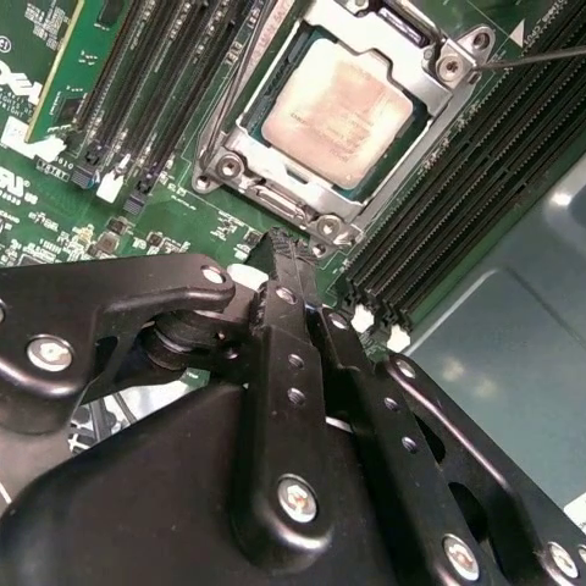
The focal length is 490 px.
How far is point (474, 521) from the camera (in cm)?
9.5
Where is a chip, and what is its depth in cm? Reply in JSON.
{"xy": [337, 116], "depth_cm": 16.9}
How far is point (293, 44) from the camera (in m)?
0.162
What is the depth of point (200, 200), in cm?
19.4
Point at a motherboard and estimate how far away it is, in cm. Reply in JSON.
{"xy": [36, 131], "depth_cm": 14.8}
